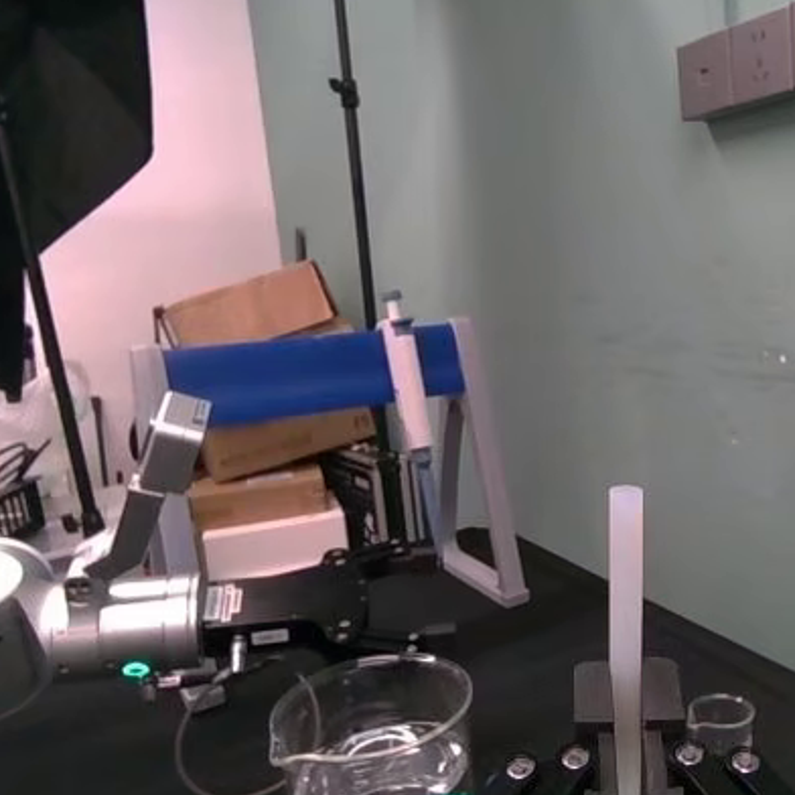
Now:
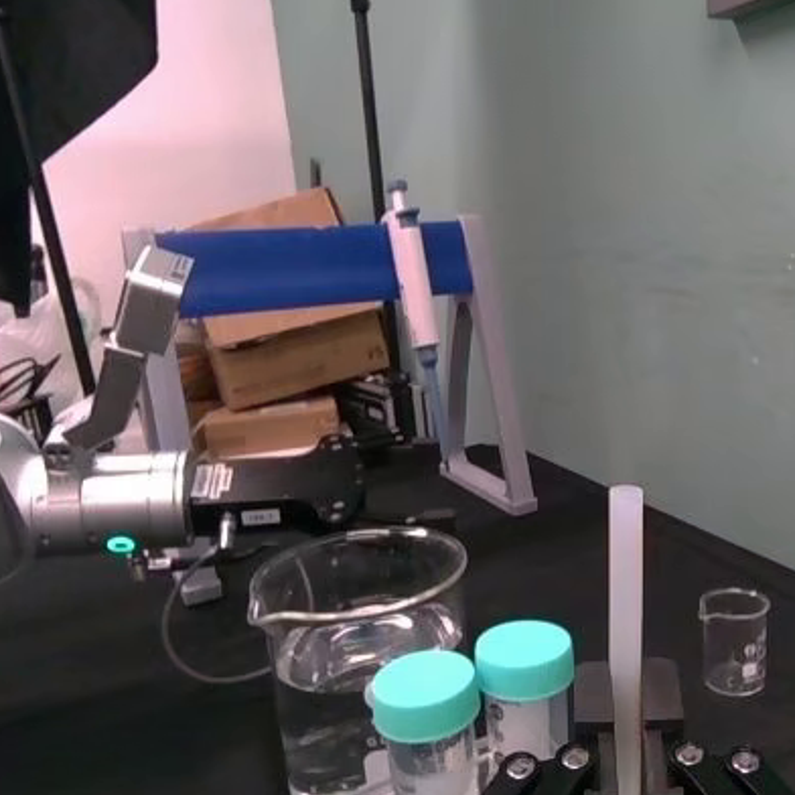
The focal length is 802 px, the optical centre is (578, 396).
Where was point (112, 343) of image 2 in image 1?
[134, 483]
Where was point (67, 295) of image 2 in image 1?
[60, 378]
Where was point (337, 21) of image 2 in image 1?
[325, 106]
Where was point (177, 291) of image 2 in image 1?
[198, 436]
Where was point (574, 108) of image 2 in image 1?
[556, 196]
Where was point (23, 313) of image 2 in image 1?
[15, 398]
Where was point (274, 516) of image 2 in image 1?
[283, 635]
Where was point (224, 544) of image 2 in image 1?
[235, 667]
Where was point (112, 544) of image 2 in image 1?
[127, 670]
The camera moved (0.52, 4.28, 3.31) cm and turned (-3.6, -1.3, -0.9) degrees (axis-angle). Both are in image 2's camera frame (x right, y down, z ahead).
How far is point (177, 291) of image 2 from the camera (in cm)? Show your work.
Match in image 1: (198, 436)
Lens distortion: small
Without the rotation = (198, 436) rotated by (3.6, 1.3, 0.9) degrees = (220, 380)
Shift in y = 380 - 291 = 89 px
Pixels from centre = 380 - 396 = -16 px
Depth = (focal length · move down - pixels from centre · move ahead) / shift = (802 · 4.28 - (-16) · 3.31) / 89 = (3432.56 - (-52.96)) / 89 = 3485.52 / 89 = 39.2 cm
